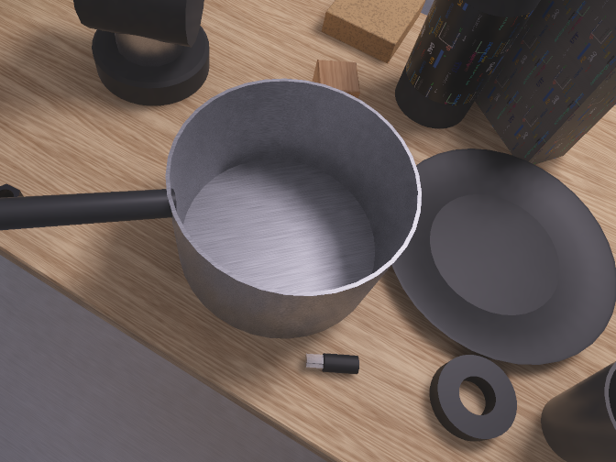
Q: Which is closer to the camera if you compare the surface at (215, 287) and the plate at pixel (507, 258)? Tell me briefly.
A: Should be the surface at (215, 287).
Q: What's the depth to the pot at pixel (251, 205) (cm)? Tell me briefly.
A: Roughly 51.1 cm from the viewpoint.
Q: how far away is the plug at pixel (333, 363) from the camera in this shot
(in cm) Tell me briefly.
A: Around 44.1 cm.
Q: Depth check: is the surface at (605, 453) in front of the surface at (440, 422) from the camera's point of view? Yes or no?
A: Yes.
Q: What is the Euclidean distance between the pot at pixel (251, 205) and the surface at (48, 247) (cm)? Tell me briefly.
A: About 19.3 cm, straight-line.
